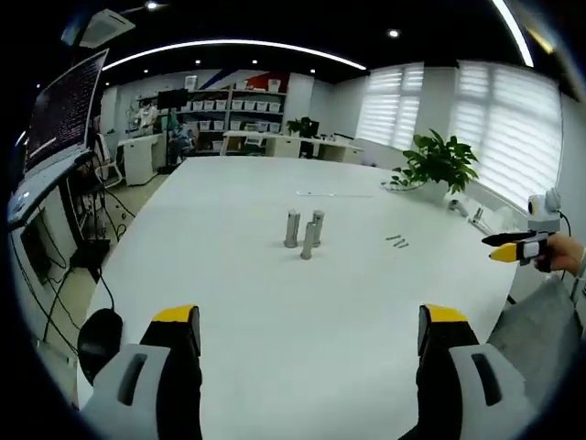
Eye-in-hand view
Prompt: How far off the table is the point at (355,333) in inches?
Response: About 0.0 in.

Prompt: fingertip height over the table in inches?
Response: About 3.1 in.

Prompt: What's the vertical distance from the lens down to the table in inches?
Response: About 7.5 in.

